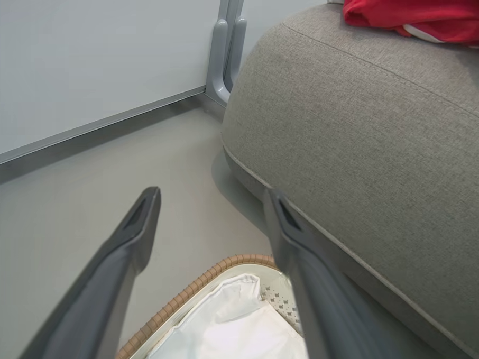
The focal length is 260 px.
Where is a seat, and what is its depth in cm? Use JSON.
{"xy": [394, 159], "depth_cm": 26.6}
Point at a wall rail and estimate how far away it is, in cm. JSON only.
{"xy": [24, 150], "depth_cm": 45.0}
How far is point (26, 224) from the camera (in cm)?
42.8
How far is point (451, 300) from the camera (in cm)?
27.5
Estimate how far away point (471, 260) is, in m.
0.247
